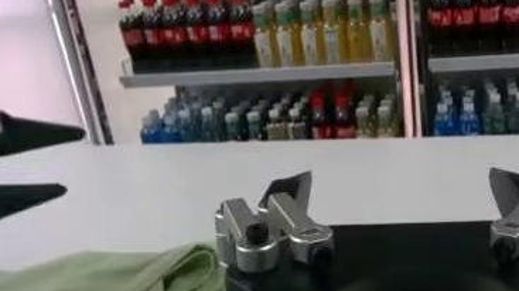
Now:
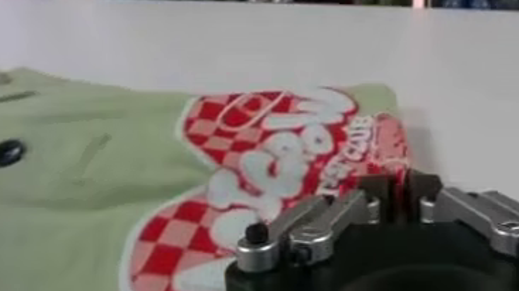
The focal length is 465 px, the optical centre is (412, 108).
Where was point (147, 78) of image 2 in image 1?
[152, 209]
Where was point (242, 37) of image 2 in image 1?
[224, 174]
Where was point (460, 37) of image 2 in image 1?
[379, 165]
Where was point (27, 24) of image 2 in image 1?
[81, 173]
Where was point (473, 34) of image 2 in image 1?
[390, 162]
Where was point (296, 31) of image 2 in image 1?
[263, 167]
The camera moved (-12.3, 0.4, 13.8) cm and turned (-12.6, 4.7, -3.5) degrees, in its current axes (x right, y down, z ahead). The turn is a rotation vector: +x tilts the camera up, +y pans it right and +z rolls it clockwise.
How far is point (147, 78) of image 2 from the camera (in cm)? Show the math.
In image 1: (152, 209)
Lens distortion: small
Corrected for the turn = (152, 209) rotated by (12.6, -4.7, 3.5) degrees = (102, 90)
Disparity in x = 102 - 147 = -45 px
Pixels from centre = 102 - 412 = -310 px
Depth = (focal length * move right - pixels from centre * move ahead) / disparity = (465 * (-12.3) - (-310) * 13.8) / (-45) = (-5719.5 - (-4278)) / (-45) = -1441.5 / (-45) = 32.0 cm
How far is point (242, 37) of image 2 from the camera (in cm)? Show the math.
In image 1: (224, 174)
Lens distortion: small
Corrected for the turn = (224, 174) rotated by (12.6, -4.7, 3.5) degrees = (178, 59)
Disparity in x = 178 - 242 = -64 px
Pixels from centre = 178 - 412 = -234 px
Depth = (focal length * move right - pixels from centre * move ahead) / disparity = (465 * (-12.3) - (-234) * 13.8) / (-64) = (-5719.5 - (-3229.2)) / (-64) = -2490.3 / (-64) = 38.9 cm
